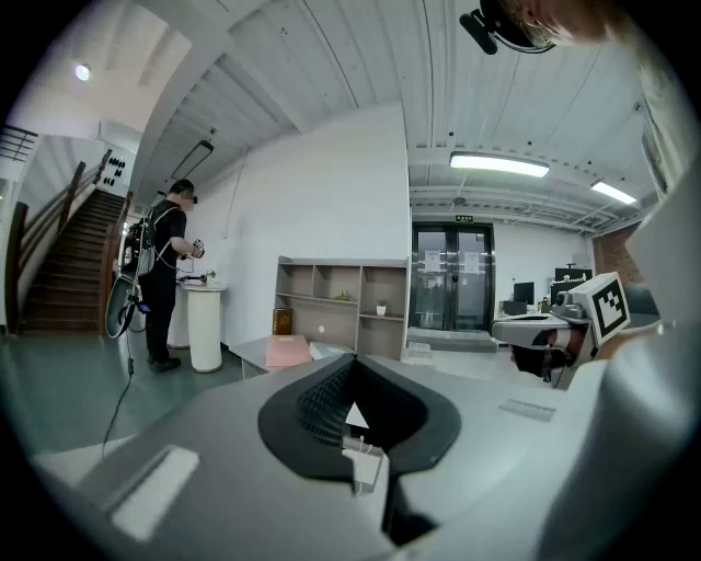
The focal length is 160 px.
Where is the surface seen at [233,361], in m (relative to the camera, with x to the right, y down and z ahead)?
(-1.223, 0.873, 1.377)

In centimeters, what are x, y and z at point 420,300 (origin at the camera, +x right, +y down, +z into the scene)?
(145.7, 52.8, 341.1)

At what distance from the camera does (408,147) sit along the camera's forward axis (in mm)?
1742

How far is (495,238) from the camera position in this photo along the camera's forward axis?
2864 millimetres

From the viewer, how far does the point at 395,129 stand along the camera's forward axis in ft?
3.494

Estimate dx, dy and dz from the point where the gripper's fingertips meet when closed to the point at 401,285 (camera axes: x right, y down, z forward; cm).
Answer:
(28.3, 0.0, 85.4)

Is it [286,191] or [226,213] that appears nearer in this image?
[286,191]

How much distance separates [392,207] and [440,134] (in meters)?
1.480

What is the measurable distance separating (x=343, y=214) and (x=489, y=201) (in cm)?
320.5

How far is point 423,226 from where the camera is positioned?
11.462 ft

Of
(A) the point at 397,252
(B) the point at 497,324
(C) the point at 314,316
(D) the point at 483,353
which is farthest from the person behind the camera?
(D) the point at 483,353

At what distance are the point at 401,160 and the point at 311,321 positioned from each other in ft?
4.401

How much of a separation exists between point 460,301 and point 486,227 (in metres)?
1.787

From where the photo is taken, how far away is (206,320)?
112.5 centimetres

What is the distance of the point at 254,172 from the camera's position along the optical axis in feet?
5.211

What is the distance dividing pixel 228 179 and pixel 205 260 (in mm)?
1182

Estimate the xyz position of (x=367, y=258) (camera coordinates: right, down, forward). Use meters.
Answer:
(0.095, -0.119, 1.053)

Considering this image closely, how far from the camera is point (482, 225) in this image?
9.937 ft

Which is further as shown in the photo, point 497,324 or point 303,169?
point 303,169

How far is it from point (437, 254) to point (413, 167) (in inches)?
77.04

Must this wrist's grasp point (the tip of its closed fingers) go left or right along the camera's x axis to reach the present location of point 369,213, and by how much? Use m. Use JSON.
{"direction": "right", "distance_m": 0.107}

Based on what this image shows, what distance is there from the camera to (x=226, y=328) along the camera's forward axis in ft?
4.923

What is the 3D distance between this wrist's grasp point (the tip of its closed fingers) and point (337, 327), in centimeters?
101.4

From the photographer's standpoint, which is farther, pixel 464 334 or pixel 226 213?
pixel 464 334

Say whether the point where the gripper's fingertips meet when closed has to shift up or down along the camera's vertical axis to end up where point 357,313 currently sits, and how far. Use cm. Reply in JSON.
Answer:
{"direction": "down", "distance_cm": 15.5}

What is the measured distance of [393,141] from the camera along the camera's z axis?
1.063 meters

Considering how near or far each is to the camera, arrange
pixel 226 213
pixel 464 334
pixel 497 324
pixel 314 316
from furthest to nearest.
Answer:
1. pixel 464 334
2. pixel 226 213
3. pixel 314 316
4. pixel 497 324
